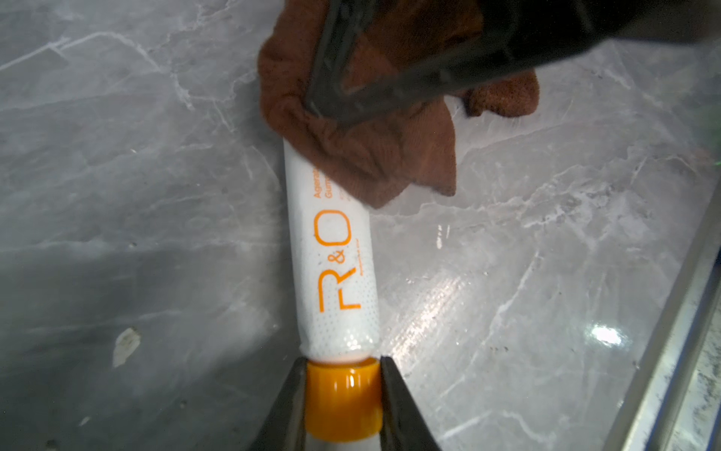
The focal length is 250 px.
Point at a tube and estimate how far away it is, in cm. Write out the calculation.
Location: (334, 276)
Edges: (295, 292), (375, 286)
Apparent size = √((375 − 295)² + (292 − 286)²) = 80 px
Actual size ≈ 3.1 cm
Depth = focal length × actual size / apparent size = 250 × 3.1 / 80 = 9.7 cm
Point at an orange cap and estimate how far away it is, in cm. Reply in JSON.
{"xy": [344, 406], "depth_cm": 8.1}
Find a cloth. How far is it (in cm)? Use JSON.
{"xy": [396, 151], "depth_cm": 11.3}
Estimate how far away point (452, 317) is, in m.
0.127
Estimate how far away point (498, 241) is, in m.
0.142
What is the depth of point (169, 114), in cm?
12.5
